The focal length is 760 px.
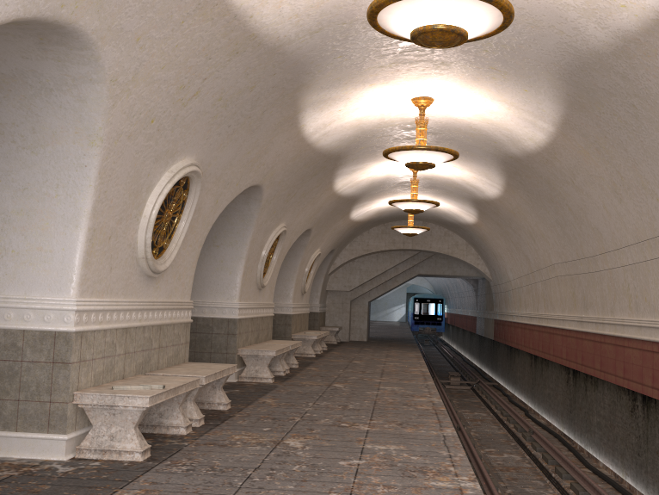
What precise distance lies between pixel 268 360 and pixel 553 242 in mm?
5614

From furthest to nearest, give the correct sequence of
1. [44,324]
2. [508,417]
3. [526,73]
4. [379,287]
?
[379,287] → [508,417] → [526,73] → [44,324]

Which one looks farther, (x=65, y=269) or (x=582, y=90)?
(x=582, y=90)

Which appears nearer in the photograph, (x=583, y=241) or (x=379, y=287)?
(x=583, y=241)

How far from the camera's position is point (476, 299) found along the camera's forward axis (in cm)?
3048

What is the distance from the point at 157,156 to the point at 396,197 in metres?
12.7

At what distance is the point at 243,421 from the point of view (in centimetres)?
805

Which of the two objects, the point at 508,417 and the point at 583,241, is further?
the point at 508,417

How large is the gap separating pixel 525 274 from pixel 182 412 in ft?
39.9

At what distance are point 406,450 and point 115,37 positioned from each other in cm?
417

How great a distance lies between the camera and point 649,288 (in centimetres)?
923

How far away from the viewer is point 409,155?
973 centimetres

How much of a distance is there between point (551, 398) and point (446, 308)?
3485 centimetres

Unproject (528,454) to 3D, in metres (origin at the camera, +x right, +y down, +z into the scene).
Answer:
(3.40, 3.52, 12.97)

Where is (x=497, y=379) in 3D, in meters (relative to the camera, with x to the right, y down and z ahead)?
(5.35, 4.18, 24.16)

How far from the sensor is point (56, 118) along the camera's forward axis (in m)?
5.59

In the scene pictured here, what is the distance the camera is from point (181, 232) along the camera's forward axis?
814 cm

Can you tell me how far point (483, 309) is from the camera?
27.9 metres

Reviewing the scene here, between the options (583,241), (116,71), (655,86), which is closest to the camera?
(116,71)

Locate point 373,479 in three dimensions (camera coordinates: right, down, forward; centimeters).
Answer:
(33, 170, 561)

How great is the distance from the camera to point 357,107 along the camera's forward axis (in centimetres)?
1003

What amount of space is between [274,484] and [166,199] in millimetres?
3235

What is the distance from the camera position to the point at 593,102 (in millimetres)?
7851
